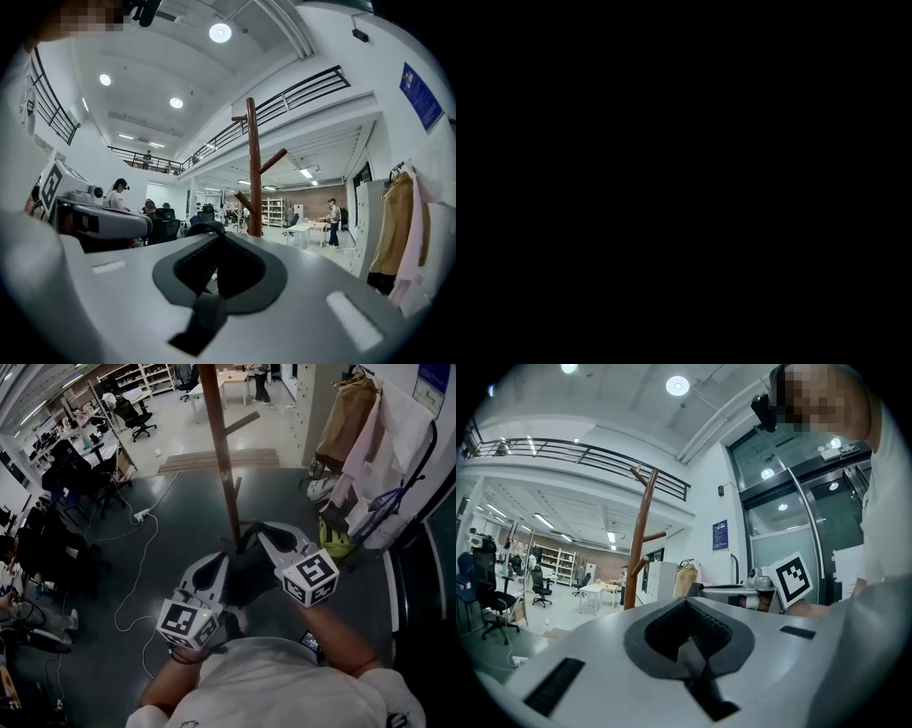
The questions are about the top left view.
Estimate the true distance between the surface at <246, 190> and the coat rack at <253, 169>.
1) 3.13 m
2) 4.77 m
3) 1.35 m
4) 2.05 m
2) 4.77 m
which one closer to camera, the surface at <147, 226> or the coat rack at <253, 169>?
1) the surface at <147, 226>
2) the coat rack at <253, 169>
1) the surface at <147, 226>
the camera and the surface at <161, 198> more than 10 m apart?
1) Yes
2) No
2) No
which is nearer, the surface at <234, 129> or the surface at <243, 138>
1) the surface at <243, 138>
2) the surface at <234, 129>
1) the surface at <243, 138>
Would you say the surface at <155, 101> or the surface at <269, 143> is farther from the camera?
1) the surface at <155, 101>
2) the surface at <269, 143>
1) the surface at <155, 101>
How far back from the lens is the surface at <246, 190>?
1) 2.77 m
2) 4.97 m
2) 4.97 m
